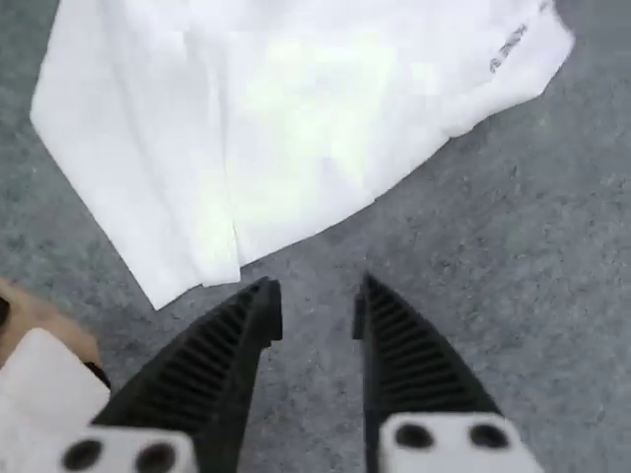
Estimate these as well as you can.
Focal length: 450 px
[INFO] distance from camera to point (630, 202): 27 centimeters
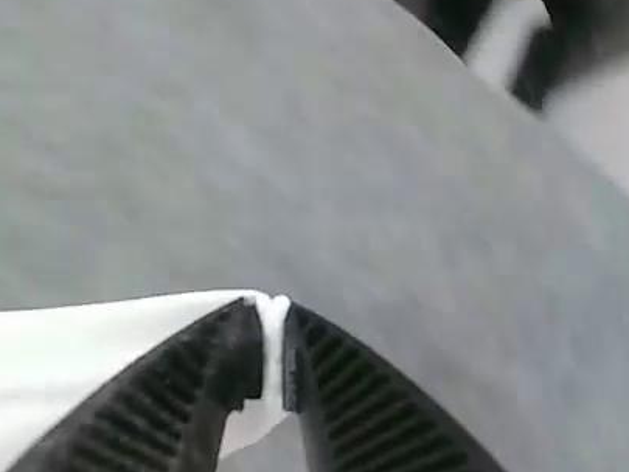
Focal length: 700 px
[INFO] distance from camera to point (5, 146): 30 centimeters
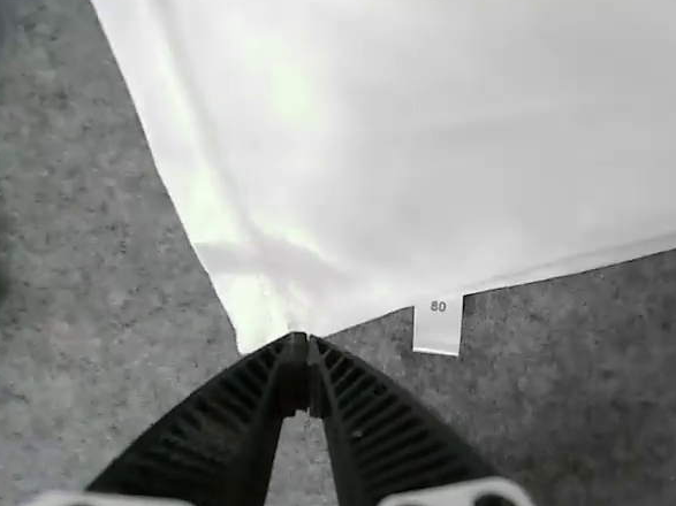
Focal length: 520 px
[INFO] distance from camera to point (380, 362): 17 centimeters
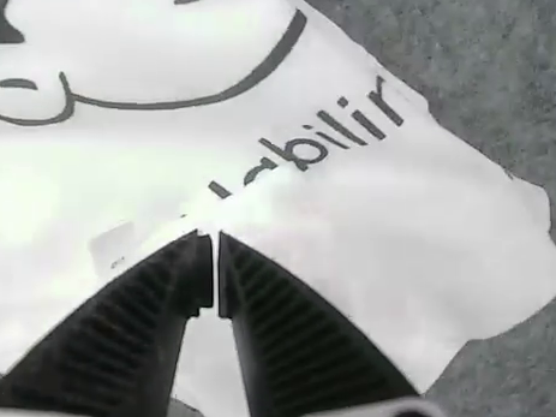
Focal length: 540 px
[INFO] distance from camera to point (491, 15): 17 centimeters
